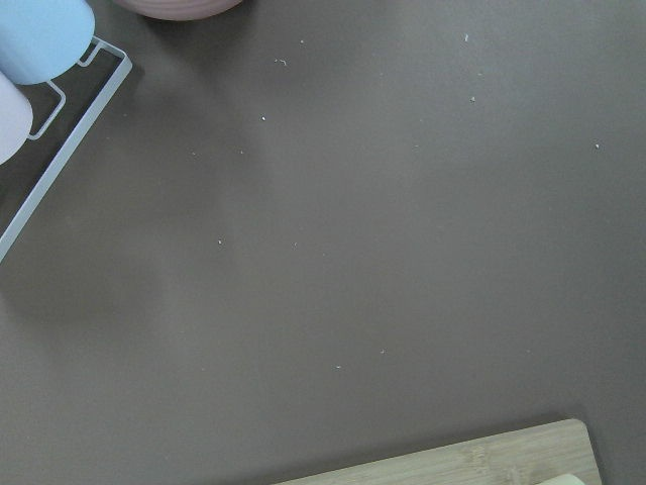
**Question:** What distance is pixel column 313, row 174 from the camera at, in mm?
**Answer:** 387

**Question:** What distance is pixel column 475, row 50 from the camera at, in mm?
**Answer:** 418

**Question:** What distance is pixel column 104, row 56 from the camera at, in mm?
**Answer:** 396

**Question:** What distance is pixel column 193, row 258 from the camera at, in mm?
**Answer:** 369

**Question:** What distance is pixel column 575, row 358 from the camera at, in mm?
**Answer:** 366

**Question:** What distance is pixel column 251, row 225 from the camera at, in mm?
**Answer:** 376

